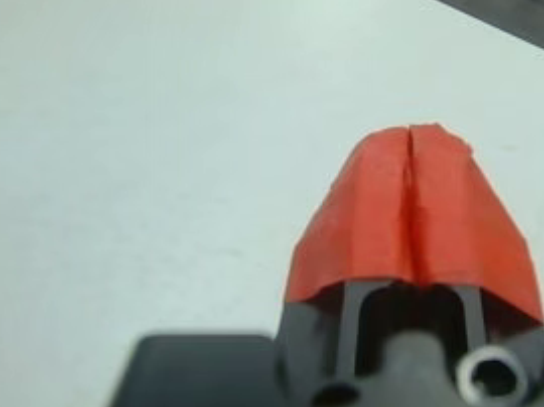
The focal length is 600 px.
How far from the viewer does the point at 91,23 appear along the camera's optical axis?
427 millimetres

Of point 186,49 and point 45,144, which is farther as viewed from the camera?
point 186,49

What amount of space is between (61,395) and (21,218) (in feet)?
0.303

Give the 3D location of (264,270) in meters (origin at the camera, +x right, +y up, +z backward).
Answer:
(-0.003, -0.031, -0.289)

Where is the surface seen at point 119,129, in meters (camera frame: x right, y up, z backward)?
(-0.080, 0.040, -0.351)

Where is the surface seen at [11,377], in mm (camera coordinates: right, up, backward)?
(-91, -63, -242)

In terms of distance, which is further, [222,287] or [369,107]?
[369,107]

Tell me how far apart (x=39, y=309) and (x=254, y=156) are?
135mm

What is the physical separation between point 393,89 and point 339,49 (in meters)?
0.059

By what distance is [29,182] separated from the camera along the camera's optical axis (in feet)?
1.032

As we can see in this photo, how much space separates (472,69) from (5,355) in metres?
0.372

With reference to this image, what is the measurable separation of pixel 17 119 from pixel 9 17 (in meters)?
0.106

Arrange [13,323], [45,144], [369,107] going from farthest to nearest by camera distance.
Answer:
1. [369,107]
2. [45,144]
3. [13,323]

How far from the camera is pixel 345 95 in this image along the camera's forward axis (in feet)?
1.338

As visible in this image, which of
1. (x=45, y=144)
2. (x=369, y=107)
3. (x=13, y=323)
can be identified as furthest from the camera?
(x=369, y=107)

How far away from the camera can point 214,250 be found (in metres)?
0.295

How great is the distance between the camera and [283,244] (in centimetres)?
30.2

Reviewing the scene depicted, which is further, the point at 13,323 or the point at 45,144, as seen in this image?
the point at 45,144

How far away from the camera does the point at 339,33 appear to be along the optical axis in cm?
47.0

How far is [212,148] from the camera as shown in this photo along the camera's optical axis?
350mm

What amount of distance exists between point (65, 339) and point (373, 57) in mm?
299

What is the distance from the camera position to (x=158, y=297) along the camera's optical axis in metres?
0.273

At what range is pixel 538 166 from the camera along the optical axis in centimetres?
37.8
